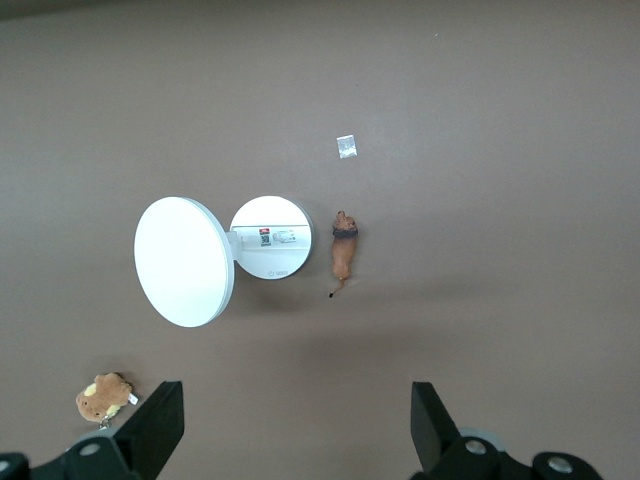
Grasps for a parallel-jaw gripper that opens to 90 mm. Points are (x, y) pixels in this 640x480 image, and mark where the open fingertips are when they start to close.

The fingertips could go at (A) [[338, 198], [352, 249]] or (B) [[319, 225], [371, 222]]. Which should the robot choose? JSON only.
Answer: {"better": "B", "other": "slips"}

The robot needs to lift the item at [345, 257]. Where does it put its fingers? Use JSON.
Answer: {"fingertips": [[325, 245], [363, 247]]}

